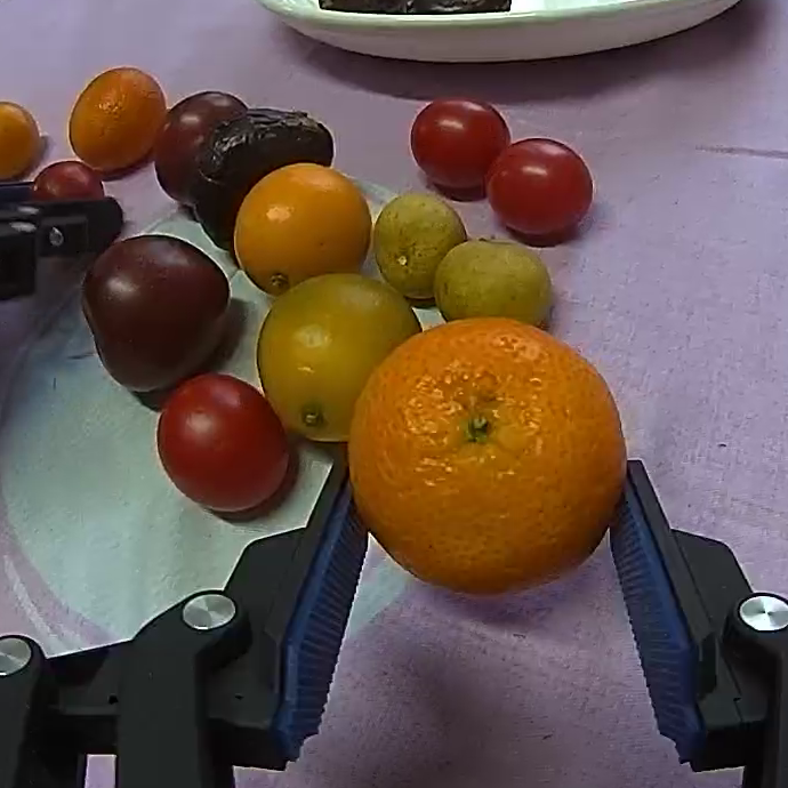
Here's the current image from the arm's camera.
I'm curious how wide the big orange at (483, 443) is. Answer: 4.3 centimetres
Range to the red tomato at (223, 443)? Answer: 14.0 centimetres
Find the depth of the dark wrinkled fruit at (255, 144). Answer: 18.8 centimetres
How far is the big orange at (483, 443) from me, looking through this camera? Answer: 10.0 centimetres
